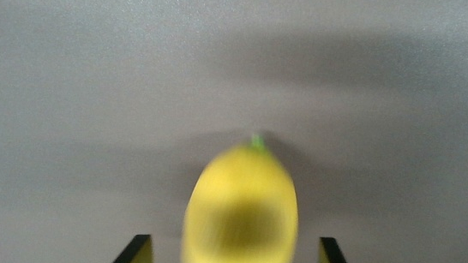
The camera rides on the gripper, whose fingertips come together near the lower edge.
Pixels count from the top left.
[request] Quick one: lateral offset from the jaws to the lemon near 241,213 in millimetres? Use a full sentence.
[reply] The off-center distance of the lemon near 241,213 from the gripper centerline is 2 mm to the right.
[request] I'd like to know the vertical offset, gripper frame, from my fingers' line to the lemon near 241,213. In millimetres, please. Use a full sentence.
[reply] To line the gripper up with the lemon near 241,213 in its own frame, it must move 16 mm up.
[request] How far ahead along the tool axis is the lemon near 241,213 from the TCP in millimetres? Use a full sentence.
[reply] Only counting the approach direction, the lemon near 241,213 is forward of the fingertip plane by 19 mm.
